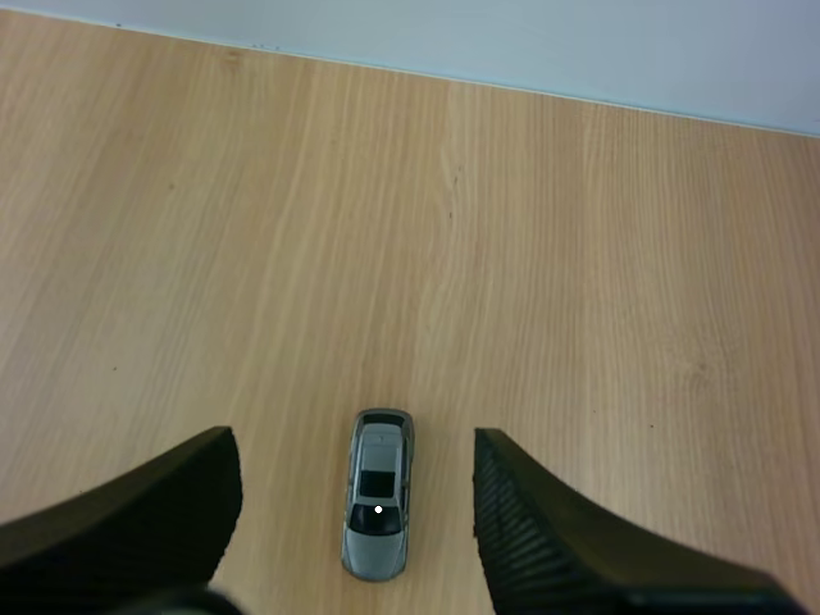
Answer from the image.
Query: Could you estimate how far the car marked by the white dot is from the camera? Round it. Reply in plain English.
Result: About 19 centimetres from the camera.
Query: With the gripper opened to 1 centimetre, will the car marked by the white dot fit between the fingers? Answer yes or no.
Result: no
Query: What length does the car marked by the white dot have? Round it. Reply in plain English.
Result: Best guess, 7 centimetres.
